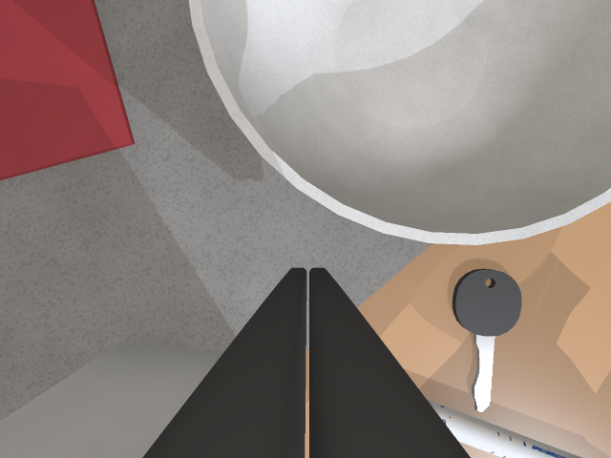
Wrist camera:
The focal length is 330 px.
For alignment with the key at [486, 320], what lateral step should the arm take? (in centimetres)
7.1 cm right.
For alignment with the pen at [495, 437], what lateral step should the arm take? (in centimetres)
7.1 cm right.
For alignment with the tile at [55, 86], what lateral step should the arm take? (in centimetres)
9.6 cm left.
For alignment with the bowl at [424, 108], what lateral step should the arm take? (in centimetres)
4.5 cm right.
For alignment with point [103, 348], what lateral step should the arm take? (in centimetres)
8.0 cm left.
For alignment with point [435, 343], what lateral step should the arm take? (in centimetres)
5.2 cm right.
Quick sanity check: is point [269, 0] closer than 4 cm to the end effector tips?
No.
